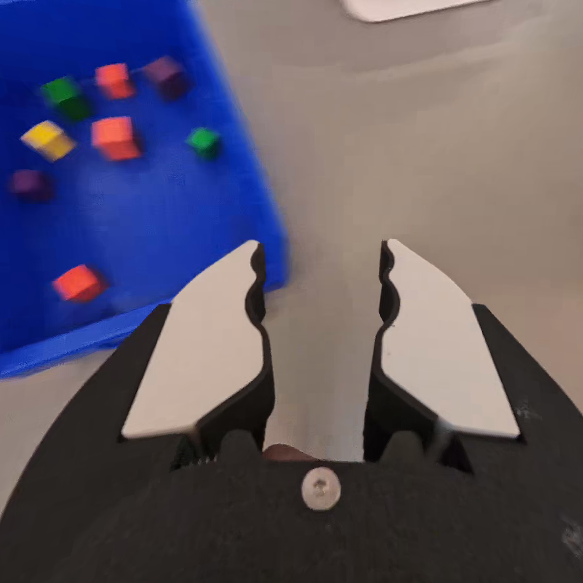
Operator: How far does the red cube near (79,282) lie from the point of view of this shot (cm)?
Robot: Approximately 27.6 cm.
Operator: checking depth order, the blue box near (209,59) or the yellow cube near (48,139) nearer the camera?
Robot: The blue box is closer to the camera.
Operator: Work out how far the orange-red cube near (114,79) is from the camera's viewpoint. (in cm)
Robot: The depth is 31.5 cm.
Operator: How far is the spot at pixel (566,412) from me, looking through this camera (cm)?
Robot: 6.0 cm or so.
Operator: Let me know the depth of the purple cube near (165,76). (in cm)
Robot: About 30.9 cm from the camera.
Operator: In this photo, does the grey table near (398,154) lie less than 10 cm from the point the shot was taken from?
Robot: No
